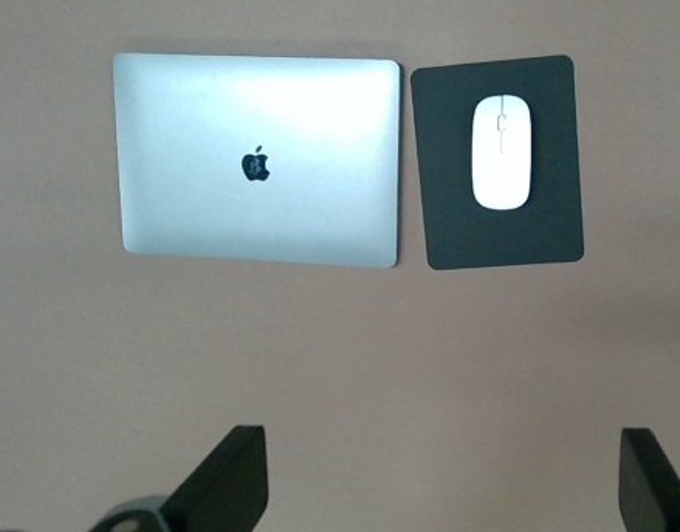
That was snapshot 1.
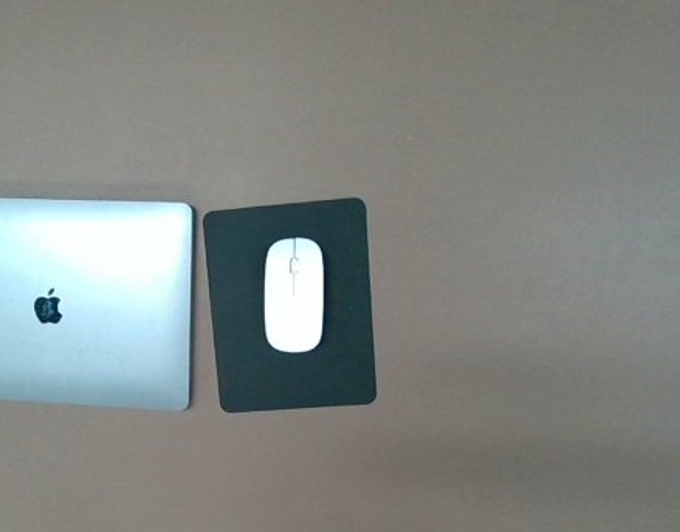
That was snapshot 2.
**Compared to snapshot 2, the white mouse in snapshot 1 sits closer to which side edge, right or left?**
Right.

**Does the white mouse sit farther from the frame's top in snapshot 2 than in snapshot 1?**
Yes.

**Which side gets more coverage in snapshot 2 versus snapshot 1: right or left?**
Right.

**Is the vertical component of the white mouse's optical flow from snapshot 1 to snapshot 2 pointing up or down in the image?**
Down.

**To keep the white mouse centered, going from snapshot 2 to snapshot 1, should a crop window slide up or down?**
Up.

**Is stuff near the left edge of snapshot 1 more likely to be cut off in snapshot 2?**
Yes.

